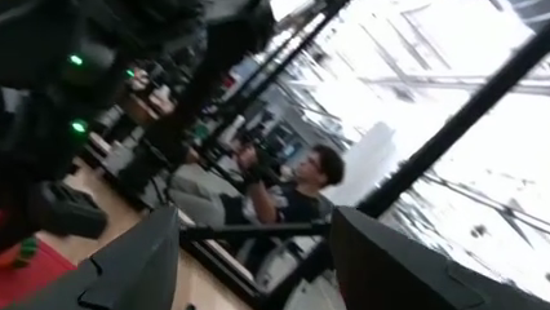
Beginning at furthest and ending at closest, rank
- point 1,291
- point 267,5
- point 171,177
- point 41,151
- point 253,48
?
point 171,177 > point 253,48 > point 267,5 > point 1,291 > point 41,151

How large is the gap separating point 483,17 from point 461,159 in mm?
1575

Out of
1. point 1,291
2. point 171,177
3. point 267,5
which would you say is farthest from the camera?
point 171,177

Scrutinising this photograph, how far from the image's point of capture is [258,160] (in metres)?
2.181

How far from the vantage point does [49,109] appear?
295mm

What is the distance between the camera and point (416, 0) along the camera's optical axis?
3.615 metres

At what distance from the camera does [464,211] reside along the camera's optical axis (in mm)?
4212

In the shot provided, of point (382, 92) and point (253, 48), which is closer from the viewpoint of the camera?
point (253, 48)

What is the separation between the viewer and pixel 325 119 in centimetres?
437.1

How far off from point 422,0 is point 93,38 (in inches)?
147.60

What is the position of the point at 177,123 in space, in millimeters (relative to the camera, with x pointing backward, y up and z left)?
(-700, 54, 167)

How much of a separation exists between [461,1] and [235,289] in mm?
3164

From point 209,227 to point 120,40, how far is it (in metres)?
0.548

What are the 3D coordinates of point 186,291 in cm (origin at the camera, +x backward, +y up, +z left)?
(-63.8, -21.2, 13.8)

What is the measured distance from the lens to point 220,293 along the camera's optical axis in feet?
2.447

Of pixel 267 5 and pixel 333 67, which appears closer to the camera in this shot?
pixel 267 5

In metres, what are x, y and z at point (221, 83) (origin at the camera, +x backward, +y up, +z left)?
(-0.627, 0.108, 0.082)

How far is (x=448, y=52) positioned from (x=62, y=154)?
396.9 cm

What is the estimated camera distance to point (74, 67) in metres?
0.250

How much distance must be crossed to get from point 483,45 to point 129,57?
12.027 feet

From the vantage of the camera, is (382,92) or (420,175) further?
(382,92)

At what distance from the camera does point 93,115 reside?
0.314 m

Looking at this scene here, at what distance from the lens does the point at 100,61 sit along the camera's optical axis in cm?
27.6
